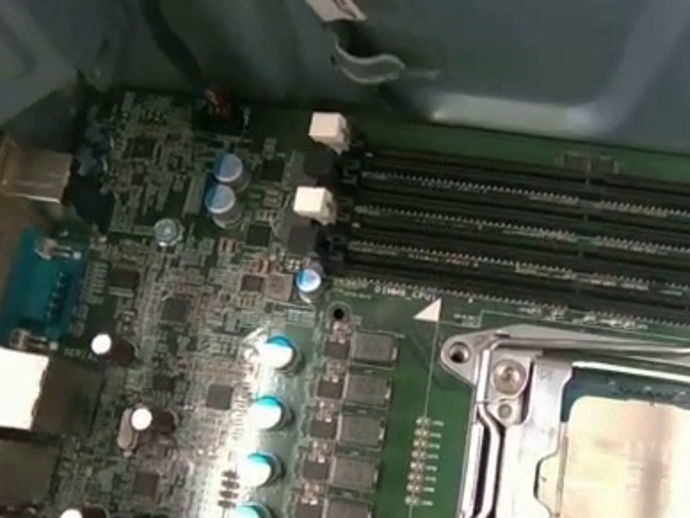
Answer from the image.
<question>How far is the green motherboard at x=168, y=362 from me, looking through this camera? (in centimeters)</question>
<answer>Roughly 18.7 centimeters from the viewpoint.</answer>
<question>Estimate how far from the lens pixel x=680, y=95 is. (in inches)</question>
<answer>Approximately 6.6 inches.</answer>
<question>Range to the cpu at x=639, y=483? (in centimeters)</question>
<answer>It's 15.8 centimeters away.</answer>
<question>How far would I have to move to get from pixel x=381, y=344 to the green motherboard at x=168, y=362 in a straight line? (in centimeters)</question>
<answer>About 5.7 centimeters, straight-line.</answer>
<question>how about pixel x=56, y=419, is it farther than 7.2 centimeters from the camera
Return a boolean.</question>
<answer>True</answer>
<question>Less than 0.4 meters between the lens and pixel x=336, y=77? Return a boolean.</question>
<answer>True</answer>
